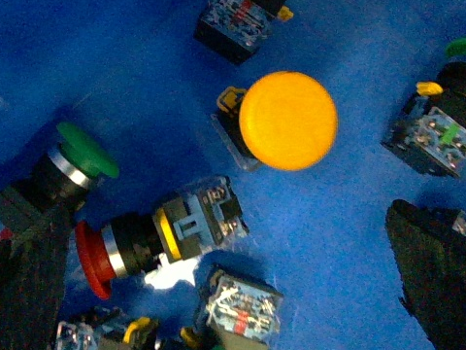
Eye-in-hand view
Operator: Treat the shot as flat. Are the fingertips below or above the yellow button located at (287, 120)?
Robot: Below.
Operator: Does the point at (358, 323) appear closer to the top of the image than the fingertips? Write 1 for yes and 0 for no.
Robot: 0.
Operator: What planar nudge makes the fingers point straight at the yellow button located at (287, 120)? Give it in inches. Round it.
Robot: Right by 1in; up by 0in.
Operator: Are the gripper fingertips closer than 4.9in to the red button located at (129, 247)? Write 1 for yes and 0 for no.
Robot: 1
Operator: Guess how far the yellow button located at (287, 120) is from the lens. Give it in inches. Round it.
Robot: 6in.
